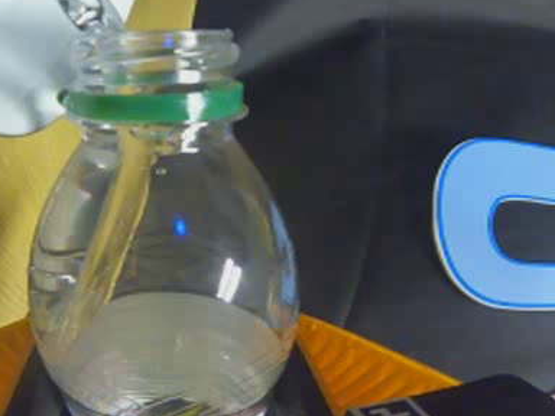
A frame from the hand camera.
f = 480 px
Which is at a greater distance from the camera, the surface at (347, 282) or the surface at (169, 71)?
surface at (347, 282)

Are the camera and the surface at (542, 140) separated by more than 40 centimeters?
yes

Give me the depth of the surface at (388, 226). Report lengths in cm. Leave out the unit.
52.6

depth of the surface at (289, 6)
Report lengths in cm. Leave out the unit.
57.7

How far is the surface at (169, 71) away from the surface at (388, 226) in cm? Leave out the unit.
47.5

From the camera, how far is the surface at (343, 397) in cm? Leave out the unit.
9.7

